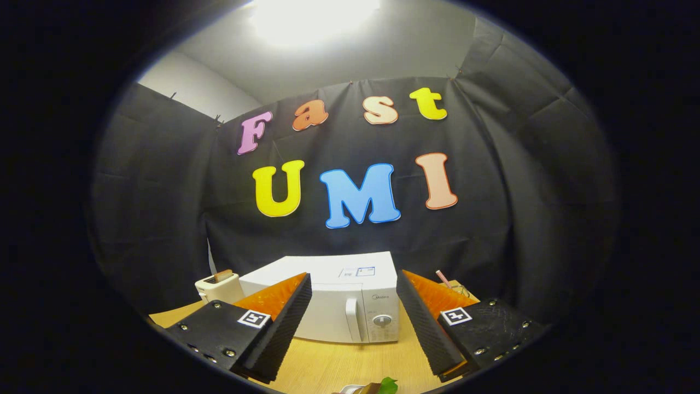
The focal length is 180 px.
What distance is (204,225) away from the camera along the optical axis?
0.837 metres

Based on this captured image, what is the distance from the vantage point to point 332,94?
870mm

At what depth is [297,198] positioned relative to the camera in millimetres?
823

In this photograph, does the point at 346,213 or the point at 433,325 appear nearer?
the point at 433,325

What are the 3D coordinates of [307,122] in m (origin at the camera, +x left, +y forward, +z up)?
(0.257, 0.865, 0.509)

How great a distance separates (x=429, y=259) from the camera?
0.696 m

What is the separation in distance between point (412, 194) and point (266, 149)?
818 millimetres

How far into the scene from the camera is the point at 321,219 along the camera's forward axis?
0.797 m

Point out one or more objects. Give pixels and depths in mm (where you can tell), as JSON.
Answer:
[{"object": "white microwave", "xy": [328, 301], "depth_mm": 326}, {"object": "food", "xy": [374, 388]}, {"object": "wooden desk", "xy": [350, 364]}, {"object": "knob", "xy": [381, 321], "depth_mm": 298}, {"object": "toaster", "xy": [219, 287], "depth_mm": 432}]

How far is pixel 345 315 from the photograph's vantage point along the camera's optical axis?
1.040 feet

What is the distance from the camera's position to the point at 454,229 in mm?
686

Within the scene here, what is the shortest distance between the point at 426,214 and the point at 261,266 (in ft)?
2.853

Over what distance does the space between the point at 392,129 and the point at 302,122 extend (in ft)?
1.623

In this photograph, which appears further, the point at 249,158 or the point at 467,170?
the point at 249,158

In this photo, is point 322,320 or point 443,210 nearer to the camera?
point 322,320

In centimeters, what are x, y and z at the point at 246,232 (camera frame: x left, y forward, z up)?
(58.6, 83.5, -17.5)

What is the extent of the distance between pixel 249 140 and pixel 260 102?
1.723 meters

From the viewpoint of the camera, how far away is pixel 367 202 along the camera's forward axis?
30.41 inches
